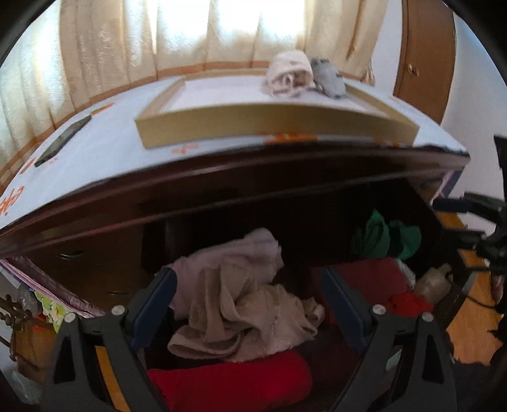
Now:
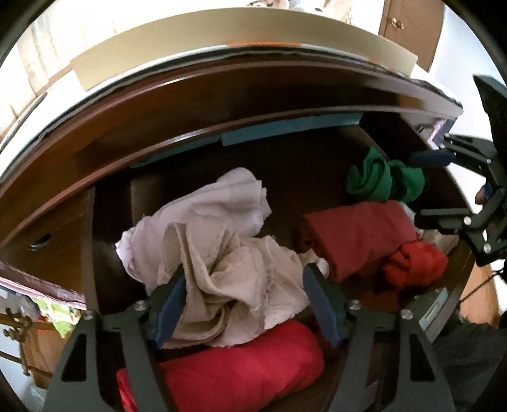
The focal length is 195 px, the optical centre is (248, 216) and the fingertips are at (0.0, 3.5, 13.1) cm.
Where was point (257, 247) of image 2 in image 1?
[270, 291]
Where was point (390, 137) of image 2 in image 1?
[395, 199]
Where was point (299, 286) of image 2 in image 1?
[299, 324]
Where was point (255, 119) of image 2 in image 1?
[276, 192]
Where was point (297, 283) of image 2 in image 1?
[297, 322]
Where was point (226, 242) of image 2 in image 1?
[247, 285]
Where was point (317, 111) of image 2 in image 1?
[328, 185]
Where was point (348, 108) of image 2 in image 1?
[355, 180]
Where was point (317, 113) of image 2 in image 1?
[328, 186]
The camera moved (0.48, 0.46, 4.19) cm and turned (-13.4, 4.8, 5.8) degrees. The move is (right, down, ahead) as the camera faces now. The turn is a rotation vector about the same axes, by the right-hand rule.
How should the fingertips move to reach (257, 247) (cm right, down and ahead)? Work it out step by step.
Same point in image 1: (270, 291)
Lens distortion: small
With the camera's turn undone = (270, 291) rotated by (13.4, -4.8, -5.8) degrees = (258, 240)
Shift in y = 240 − 247 = -7 px, too small to triangulate
Depth by eye ≈ 12.3 cm
Right of the camera = (x − centre x) × depth ÷ focal length = (257 − 248) × 12.3 ÷ 195 = 0.6 cm
Down from the camera = (y − centre y) × depth ÷ focal length = (247 − 216) × 12.3 ÷ 195 = 2.0 cm
From the fingertips = (right, down, depth) − fingertips = (0.6, 2.0, 12.3) − (0.0, 3.5, 13.1) = (0.6, -1.5, -0.8) cm
Between the fingers? maybe
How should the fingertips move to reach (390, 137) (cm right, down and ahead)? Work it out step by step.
Same point in image 1: (395, 199)
Lens distortion: too large to triangulate
Depth by eye ≈ 20.7 cm
Right of the camera ≈ 20.6 cm
Down from the camera ≈ -11.5 cm
From the fingertips = (right, down, depth) − fingertips = (20.6, -11.5, 20.7) − (0.0, 3.5, 13.1) = (20.6, -15.0, 7.6) cm
Between the fingers? no
